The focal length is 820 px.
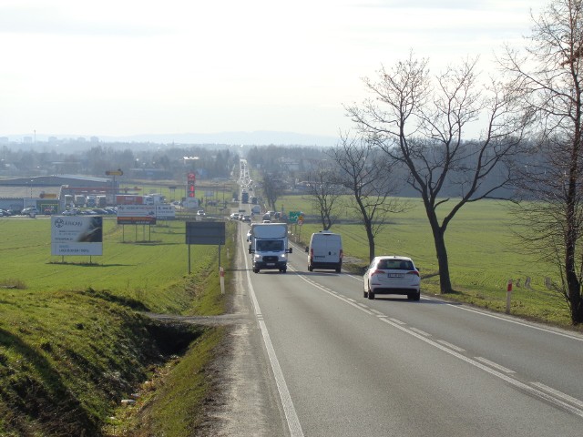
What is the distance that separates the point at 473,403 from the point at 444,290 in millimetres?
24709

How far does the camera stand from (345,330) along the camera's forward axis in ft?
59.5

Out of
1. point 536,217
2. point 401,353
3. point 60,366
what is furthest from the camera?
point 536,217

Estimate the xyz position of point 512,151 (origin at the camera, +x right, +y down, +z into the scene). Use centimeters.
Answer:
(908, -275, 3378)

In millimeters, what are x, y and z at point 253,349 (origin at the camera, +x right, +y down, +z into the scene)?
(-707, 2443, 15359)

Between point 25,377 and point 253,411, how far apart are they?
9.73 ft

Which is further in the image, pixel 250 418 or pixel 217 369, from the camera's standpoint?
pixel 217 369

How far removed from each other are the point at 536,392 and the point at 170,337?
10.9 meters

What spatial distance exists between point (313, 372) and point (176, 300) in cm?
1994

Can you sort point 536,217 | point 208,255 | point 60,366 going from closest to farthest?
1. point 60,366
2. point 536,217
3. point 208,255

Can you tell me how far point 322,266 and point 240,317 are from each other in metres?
30.7

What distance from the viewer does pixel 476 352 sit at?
14.5 meters

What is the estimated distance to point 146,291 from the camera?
3036 centimetres

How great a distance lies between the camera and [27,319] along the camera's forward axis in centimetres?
1437

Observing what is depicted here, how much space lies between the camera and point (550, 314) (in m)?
24.2

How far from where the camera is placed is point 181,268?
62.8 m

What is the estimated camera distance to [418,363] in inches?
517

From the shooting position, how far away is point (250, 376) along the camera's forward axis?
1227 cm

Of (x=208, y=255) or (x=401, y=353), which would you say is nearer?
(x=401, y=353)

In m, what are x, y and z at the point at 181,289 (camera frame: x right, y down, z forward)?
(-5.03, 3.28, 37.69)

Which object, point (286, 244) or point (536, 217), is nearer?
point (536, 217)

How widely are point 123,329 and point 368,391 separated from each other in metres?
8.49

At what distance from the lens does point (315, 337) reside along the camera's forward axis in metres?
16.9
